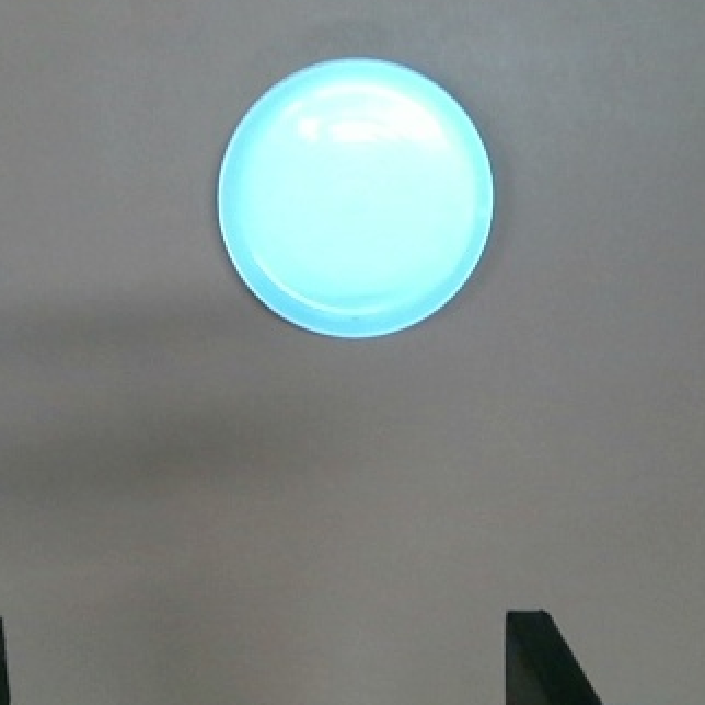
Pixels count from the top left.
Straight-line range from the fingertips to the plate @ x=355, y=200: 44.7 cm.
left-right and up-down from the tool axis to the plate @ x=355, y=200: Right 4.5 cm / up 9.3 cm.
